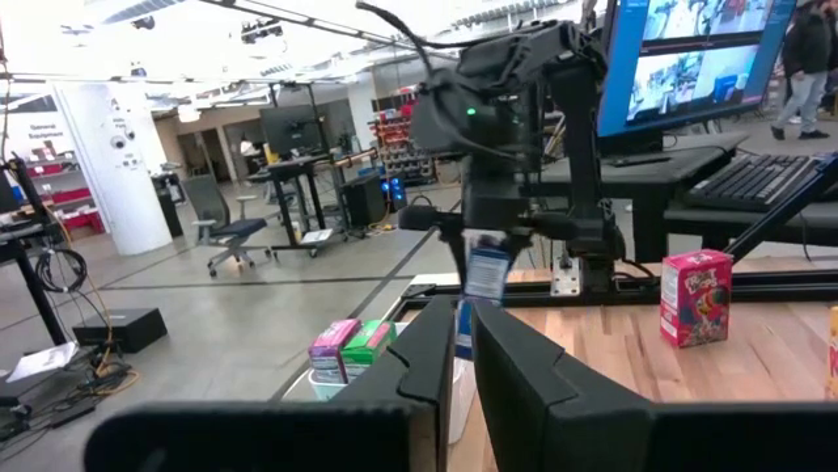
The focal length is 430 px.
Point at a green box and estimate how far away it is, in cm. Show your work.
Location: (373, 338)
Edges: (346, 367), (387, 321)
Apparent size = sqrt((387 - 346)^2 + (367 - 321)^2) = 62 px
True size: about 7.0 cm
Distance from the camera = focal length * true size / apparent size = 430 * 7.0 / 62 = 48.5 cm
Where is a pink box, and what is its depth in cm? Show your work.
Location: (697, 270)
Edges: (693, 344), (697, 251)
Apparent size = sqrt((697 - 693)^2 + (344 - 251)^2) = 93 px
True size: about 11.8 cm
Distance from the camera = focal length * true size / apparent size = 430 * 11.8 / 93 = 54.6 cm
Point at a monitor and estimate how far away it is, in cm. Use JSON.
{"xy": [690, 47], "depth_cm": 83.6}
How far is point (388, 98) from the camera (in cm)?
482.4
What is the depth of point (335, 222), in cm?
388.5
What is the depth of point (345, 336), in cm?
49.7
